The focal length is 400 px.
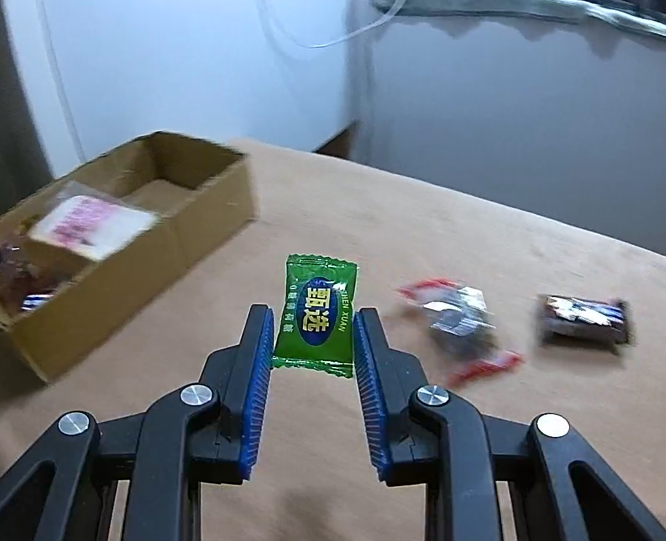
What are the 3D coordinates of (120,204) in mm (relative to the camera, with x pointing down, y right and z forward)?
(-54, -186, 316)

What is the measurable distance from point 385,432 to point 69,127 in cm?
41.7

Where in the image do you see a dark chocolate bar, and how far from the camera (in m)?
[584,317], 0.247 m

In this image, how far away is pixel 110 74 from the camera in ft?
1.15

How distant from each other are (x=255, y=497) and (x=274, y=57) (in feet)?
1.97

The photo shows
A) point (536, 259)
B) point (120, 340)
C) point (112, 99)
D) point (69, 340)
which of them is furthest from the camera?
point (112, 99)

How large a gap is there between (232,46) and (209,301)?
388mm

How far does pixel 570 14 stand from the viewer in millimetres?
504

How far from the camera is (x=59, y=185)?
1.115ft

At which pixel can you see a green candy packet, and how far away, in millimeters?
[319,317], 126 millimeters

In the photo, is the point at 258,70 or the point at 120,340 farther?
the point at 258,70

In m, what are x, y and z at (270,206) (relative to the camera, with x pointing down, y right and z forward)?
(-0.063, -0.062, 0.394)

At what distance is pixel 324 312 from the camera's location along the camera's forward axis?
4.97 inches

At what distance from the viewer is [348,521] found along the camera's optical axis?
0.18m

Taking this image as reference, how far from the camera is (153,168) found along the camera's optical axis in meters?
0.43

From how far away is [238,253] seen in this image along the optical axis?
34.2 cm

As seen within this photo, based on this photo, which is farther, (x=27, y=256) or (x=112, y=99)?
(x=112, y=99)

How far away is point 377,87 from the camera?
798 mm

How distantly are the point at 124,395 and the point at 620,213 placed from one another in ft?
2.82
